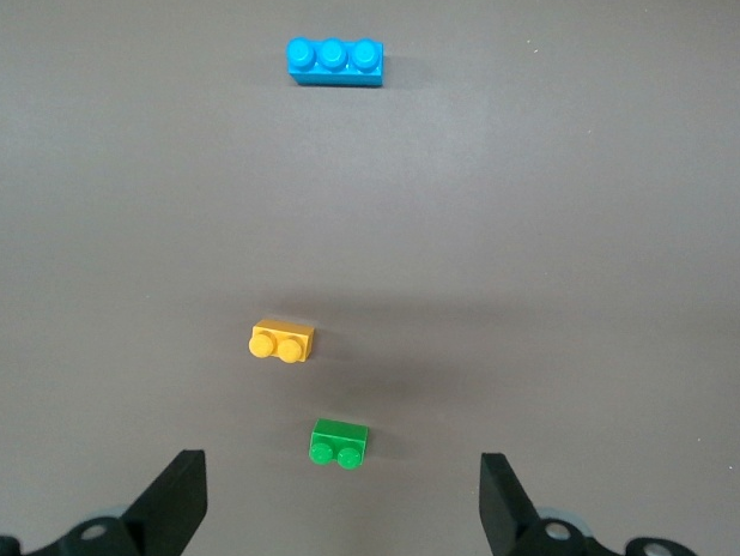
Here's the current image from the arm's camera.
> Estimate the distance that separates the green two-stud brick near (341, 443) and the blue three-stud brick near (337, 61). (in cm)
About 40.5 centimetres
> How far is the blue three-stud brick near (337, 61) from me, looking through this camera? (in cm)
About 45.3 centimetres
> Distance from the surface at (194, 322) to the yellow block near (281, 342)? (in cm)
About 12.4 centimetres
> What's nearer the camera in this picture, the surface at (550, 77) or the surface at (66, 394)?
The surface at (550, 77)
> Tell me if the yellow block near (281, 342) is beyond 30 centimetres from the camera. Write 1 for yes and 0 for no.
1
